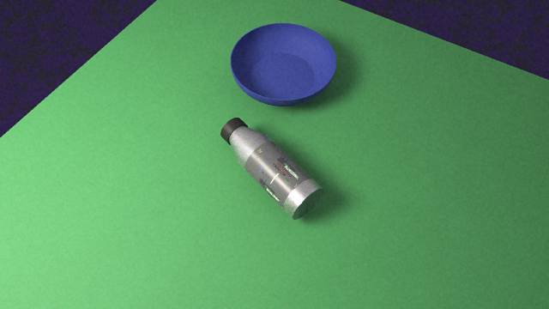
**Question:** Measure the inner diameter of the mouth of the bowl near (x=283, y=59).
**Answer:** 13 cm.

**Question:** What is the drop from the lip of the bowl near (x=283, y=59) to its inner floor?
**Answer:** 3 cm.

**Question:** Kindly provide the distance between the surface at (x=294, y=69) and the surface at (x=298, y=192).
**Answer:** 21 cm.

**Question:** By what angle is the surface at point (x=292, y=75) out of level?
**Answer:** 0 degrees.

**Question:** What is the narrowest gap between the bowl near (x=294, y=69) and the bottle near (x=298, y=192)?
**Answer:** 3 cm.

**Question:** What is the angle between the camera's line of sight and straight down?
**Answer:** 32 degrees.

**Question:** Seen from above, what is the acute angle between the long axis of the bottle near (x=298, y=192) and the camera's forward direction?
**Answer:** 42 degrees.

